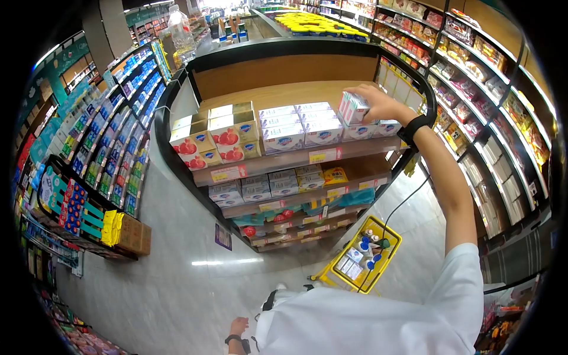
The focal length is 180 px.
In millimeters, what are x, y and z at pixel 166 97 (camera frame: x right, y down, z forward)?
(-279, -191, 321)

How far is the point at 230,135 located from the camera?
0.364 meters

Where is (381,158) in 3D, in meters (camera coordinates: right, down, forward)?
(0.447, -0.100, 0.770)

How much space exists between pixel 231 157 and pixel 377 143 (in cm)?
43.0

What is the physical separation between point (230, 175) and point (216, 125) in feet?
0.485

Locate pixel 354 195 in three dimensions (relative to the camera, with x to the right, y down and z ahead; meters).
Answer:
(0.337, 0.079, 0.866)

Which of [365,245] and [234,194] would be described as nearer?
[234,194]

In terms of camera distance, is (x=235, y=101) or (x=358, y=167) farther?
(x=358, y=167)

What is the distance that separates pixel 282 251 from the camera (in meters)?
1.415

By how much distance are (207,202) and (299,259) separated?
1.059 meters

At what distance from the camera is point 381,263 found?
0.893m

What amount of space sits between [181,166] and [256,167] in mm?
194

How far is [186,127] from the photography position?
34.6 cm

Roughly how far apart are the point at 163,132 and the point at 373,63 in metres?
0.808

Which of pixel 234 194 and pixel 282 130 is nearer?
pixel 282 130

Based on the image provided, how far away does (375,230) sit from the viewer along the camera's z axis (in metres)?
1.025

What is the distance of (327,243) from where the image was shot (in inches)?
55.85

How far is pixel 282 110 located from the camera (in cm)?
45.1

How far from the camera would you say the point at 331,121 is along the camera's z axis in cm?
43.1

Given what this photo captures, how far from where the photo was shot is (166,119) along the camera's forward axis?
0.325 m

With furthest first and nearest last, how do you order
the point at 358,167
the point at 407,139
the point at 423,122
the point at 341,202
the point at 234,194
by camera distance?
1. the point at 341,202
2. the point at 358,167
3. the point at 234,194
4. the point at 407,139
5. the point at 423,122

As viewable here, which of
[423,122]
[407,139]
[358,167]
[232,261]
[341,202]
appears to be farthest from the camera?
[232,261]

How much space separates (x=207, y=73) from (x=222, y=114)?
11.94 inches
